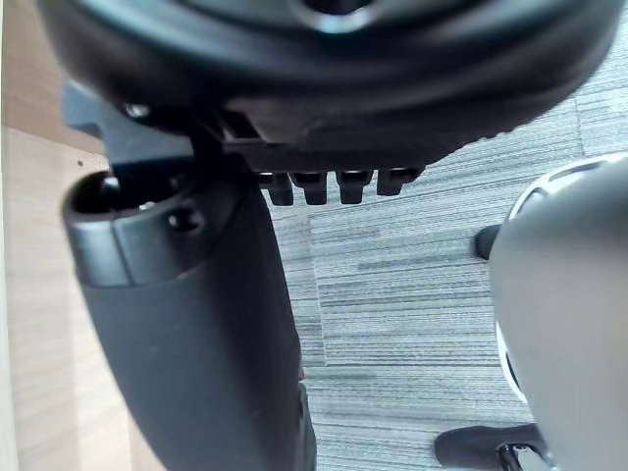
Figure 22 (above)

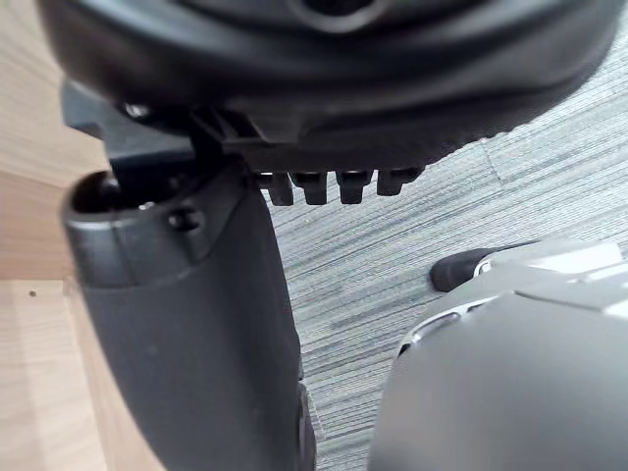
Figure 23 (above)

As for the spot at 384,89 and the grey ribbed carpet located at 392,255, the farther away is the grey ribbed carpet located at 392,255.
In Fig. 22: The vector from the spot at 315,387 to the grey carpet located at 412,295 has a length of 27.2 cm.
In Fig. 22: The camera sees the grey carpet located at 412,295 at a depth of 54.9 cm.
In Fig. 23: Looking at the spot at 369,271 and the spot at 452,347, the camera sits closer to the spot at 452,347.
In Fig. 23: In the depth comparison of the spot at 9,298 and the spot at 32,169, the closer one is the spot at 32,169.
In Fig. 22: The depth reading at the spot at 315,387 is 60.1 cm.
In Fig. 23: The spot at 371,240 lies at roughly 56.7 cm from the camera.
